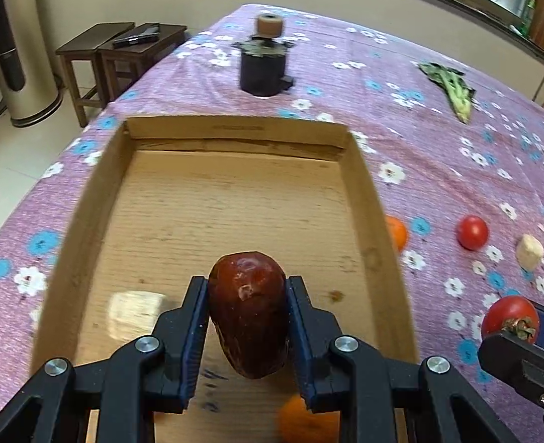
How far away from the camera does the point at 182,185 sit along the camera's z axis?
0.244m

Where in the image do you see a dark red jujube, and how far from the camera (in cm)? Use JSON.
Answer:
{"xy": [248, 318], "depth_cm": 10.2}

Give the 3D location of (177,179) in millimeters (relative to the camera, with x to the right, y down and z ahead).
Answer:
(-79, -35, 248)

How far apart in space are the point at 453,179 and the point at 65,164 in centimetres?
38.5

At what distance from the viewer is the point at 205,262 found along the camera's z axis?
0.675 feet

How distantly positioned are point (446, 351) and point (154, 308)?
0.200 metres

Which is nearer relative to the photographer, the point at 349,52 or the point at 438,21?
the point at 349,52

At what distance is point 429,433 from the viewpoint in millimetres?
53

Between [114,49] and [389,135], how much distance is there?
3.996 ft

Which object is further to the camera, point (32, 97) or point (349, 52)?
point (32, 97)

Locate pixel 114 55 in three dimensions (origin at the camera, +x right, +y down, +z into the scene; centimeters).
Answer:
(-64.0, -68.5, 102.7)

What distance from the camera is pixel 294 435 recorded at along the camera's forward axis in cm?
12.7

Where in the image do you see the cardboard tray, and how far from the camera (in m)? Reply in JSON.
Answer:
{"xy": [236, 137], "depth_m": 0.262}

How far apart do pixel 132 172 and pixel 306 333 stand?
0.219 metres

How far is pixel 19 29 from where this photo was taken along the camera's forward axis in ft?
3.197

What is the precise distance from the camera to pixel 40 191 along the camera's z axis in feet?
0.708

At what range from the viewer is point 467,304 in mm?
211

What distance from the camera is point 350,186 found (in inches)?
10.20

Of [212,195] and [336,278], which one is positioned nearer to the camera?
[336,278]
